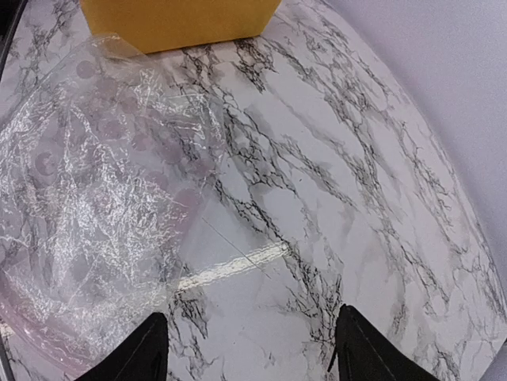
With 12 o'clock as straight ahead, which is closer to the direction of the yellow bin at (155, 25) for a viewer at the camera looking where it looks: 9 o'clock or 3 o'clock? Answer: 9 o'clock
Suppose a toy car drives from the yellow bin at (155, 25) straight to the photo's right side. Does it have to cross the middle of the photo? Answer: yes
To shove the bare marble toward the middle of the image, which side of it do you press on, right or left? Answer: right
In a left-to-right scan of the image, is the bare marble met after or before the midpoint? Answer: after
